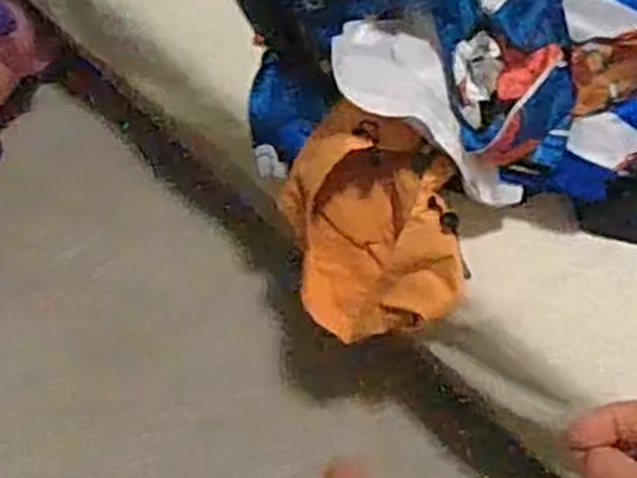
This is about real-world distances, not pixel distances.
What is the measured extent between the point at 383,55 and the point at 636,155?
0.705 feet

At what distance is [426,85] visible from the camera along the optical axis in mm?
668

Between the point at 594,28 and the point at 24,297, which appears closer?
the point at 594,28

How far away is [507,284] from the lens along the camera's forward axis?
0.736 metres

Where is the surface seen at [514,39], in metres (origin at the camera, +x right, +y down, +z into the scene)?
(0.149, -0.152, 0.640)

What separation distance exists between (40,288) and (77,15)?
0.415 m

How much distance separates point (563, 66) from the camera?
651 mm

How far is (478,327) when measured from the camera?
2.487 ft

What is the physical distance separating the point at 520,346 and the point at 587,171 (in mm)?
164

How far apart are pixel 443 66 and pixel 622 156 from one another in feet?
0.521

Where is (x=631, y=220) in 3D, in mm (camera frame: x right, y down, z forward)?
(269, -16, 723)

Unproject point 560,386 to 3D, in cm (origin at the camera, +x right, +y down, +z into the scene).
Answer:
(20.9, 12.7, 72.6)

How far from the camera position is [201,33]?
104.7 centimetres

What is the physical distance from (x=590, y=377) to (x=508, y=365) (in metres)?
0.074

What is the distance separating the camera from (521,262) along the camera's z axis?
736mm

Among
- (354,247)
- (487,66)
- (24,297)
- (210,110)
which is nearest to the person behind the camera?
(487,66)

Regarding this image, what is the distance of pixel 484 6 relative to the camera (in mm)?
629

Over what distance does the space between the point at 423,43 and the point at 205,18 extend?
448 millimetres

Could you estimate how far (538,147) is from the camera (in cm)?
66.8

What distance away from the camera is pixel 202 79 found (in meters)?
1.049

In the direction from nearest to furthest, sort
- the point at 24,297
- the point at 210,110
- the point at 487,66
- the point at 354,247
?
the point at 487,66, the point at 354,247, the point at 210,110, the point at 24,297

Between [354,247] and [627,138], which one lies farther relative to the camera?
[354,247]
